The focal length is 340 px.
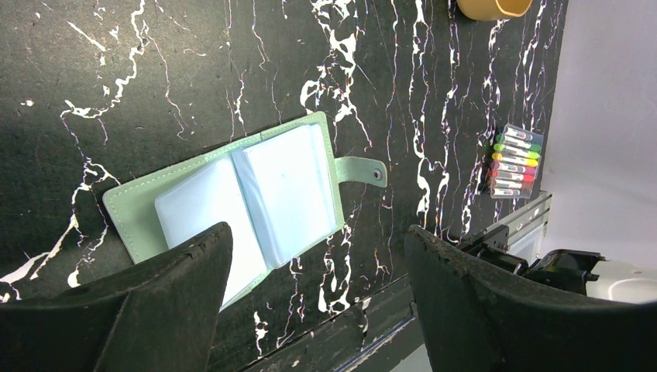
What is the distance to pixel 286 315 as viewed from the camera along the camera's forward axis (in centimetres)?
28.1

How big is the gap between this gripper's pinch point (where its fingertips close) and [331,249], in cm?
15.5

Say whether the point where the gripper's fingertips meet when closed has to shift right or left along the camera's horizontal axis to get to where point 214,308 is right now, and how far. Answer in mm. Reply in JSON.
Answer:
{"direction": "left", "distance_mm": 38}

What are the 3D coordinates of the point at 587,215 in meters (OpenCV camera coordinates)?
(0.491, 0.049, 0.613)

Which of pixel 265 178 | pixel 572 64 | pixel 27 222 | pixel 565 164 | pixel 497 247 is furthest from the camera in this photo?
pixel 565 164

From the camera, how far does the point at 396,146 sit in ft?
1.077

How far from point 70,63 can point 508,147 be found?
1.621 ft

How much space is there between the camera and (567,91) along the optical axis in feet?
1.915

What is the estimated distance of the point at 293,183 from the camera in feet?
0.800

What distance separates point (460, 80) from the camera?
0.378m

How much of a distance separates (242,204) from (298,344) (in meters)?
0.151

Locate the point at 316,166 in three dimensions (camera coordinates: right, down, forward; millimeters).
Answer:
(-5, -18, 257)

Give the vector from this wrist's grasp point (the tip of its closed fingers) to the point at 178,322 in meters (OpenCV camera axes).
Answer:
(-0.039, 0.020, -0.055)

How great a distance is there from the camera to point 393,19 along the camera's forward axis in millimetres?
291

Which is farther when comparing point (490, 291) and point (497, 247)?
point (497, 247)

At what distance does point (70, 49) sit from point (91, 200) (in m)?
0.075

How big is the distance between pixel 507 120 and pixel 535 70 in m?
0.108

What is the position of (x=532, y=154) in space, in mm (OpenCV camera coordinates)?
(332, -55, 525)

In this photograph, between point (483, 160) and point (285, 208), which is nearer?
point (285, 208)

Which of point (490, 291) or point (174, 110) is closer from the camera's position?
point (490, 291)

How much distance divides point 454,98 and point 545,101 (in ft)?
0.956

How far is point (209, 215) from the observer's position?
0.661 ft

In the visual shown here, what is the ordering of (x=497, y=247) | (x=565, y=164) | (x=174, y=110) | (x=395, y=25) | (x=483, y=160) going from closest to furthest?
(x=174, y=110) < (x=395, y=25) < (x=483, y=160) < (x=497, y=247) < (x=565, y=164)

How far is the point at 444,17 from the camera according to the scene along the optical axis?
0.337 meters

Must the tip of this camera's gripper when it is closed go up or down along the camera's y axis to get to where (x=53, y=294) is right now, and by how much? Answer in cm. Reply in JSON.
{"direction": "down", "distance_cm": 3.8}

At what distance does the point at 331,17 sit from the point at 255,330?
0.248 metres

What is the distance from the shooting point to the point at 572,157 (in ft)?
1.987
